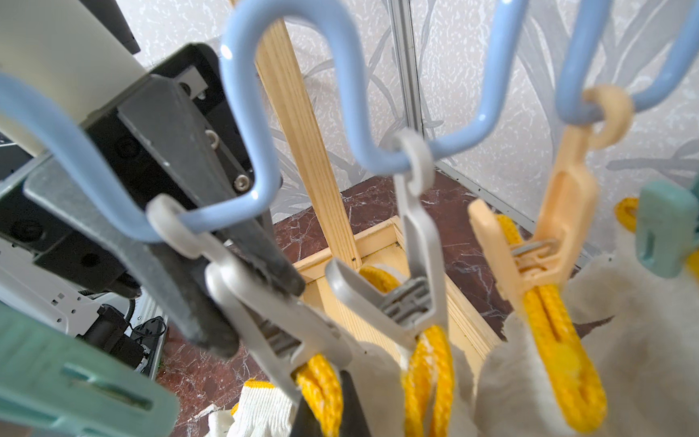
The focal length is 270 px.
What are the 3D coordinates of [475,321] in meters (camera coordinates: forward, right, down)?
(0.342, 0.151, 0.117)

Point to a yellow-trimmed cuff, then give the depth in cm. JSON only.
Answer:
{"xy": [320, 385], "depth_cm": 7.5}

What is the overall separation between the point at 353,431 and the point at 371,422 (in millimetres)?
21

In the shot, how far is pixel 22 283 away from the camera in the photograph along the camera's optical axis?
12.54 inches

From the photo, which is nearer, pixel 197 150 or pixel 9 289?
pixel 197 150

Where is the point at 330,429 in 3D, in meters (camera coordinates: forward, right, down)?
(0.067, -0.005, 0.049)

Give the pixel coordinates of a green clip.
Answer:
(666, 230)

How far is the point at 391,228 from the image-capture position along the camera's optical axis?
51.8 cm

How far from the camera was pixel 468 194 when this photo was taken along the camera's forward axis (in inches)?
23.36

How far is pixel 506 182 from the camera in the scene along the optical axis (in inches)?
21.74

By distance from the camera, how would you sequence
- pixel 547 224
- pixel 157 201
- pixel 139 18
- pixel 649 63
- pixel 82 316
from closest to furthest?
pixel 157 201
pixel 547 224
pixel 649 63
pixel 82 316
pixel 139 18

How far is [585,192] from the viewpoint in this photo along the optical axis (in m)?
0.07

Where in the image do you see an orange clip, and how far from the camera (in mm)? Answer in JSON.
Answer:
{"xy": [553, 234], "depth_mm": 84}

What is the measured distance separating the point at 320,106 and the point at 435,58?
0.27 meters

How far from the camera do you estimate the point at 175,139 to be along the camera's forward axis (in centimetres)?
8.1

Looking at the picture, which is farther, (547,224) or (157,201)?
(547,224)

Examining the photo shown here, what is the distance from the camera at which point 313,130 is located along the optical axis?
14.22 inches

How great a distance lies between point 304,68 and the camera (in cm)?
62.8

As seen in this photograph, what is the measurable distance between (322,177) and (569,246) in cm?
34.0

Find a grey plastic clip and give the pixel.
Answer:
(308, 322)

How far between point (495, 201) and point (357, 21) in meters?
0.46
